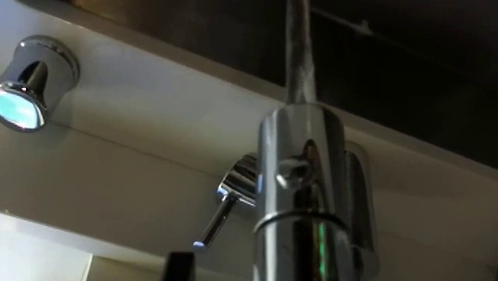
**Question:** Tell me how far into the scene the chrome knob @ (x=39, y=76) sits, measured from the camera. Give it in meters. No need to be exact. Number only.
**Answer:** 0.38

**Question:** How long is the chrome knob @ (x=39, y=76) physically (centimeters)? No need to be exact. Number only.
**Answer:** 7

